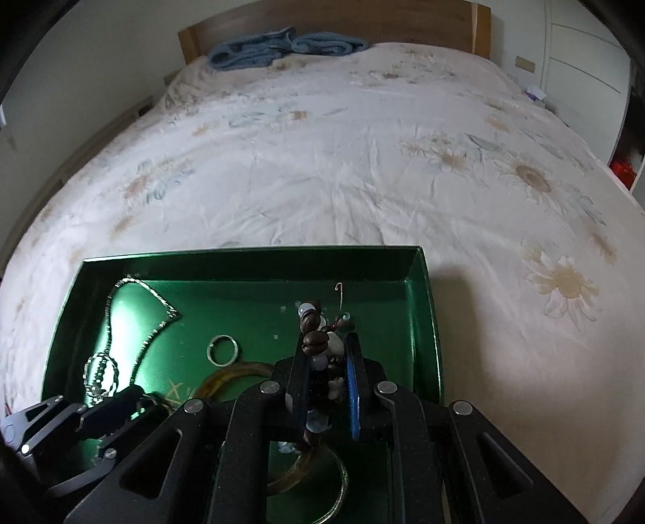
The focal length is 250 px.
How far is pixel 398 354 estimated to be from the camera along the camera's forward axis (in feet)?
0.416

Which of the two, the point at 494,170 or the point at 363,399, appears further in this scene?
the point at 494,170

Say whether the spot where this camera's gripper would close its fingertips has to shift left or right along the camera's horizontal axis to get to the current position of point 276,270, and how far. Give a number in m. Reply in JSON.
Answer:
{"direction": "left", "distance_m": 0.033}

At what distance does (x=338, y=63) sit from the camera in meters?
0.717

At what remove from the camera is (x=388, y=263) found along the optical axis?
141mm

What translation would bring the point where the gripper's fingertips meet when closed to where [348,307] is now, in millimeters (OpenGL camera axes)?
(10, 17, -16)

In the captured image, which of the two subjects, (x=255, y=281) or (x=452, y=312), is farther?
(x=255, y=281)

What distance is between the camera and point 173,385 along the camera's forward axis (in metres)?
0.123

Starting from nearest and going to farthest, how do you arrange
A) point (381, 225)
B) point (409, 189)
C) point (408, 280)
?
1. point (408, 280)
2. point (381, 225)
3. point (409, 189)

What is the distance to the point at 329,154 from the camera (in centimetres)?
25.1

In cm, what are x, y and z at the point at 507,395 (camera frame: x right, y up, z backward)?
(9.9, -6.6, -9.9)

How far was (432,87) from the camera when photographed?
0.460 meters

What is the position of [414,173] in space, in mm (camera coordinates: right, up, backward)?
(83, 98, -216)

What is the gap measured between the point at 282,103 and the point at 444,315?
0.489 metres

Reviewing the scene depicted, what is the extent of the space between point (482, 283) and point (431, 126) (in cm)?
26.7

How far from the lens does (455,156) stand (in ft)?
0.762

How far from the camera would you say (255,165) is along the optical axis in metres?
0.255

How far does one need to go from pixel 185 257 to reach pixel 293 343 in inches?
3.57

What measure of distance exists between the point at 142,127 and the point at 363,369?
1157mm

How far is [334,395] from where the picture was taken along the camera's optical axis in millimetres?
99

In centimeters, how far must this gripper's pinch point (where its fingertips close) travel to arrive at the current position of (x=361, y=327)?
2.1

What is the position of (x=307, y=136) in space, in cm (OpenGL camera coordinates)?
(-2.7, 18.0, -28.7)

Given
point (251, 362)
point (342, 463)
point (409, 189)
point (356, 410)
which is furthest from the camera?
point (409, 189)

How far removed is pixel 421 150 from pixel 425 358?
231 mm

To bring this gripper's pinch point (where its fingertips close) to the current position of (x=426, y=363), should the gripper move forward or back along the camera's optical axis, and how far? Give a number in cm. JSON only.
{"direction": "back", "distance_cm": 2.0}

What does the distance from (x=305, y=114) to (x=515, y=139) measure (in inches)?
14.00

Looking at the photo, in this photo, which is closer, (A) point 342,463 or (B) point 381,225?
(A) point 342,463
